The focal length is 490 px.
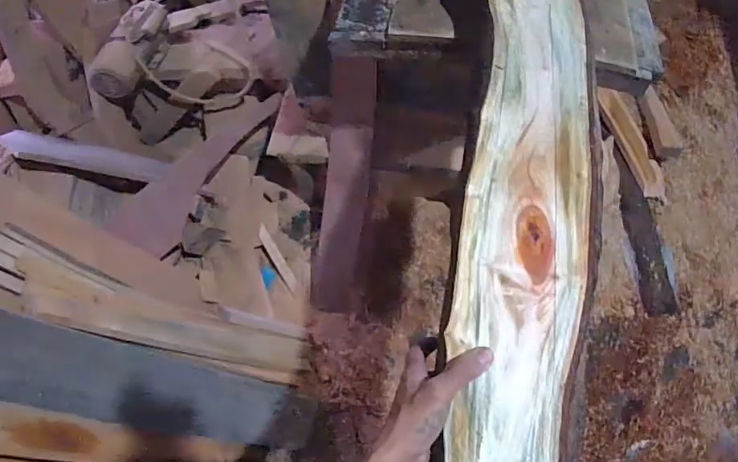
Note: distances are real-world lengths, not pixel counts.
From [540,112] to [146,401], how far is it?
2.940 ft

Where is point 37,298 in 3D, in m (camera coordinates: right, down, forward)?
(-0.644, 0.091, 0.792)

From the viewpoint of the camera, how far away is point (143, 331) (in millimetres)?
916

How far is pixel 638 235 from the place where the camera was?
1.450 meters

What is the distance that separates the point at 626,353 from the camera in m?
1.350

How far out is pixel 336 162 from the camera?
1324mm

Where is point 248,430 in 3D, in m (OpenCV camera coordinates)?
(-0.300, 0.463, 1.088)

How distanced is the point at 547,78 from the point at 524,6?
5.62 inches

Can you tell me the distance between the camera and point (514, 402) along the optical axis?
0.433 m

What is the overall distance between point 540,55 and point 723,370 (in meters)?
1.362

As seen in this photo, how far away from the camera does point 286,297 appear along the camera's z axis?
1504 millimetres

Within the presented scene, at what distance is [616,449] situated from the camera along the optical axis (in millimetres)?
1249

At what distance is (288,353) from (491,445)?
1.056 meters

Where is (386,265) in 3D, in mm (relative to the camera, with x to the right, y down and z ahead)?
(54, 108, 1557)

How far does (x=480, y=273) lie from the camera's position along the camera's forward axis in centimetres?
48.7

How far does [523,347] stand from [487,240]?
4.57 inches

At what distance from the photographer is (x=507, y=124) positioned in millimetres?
555
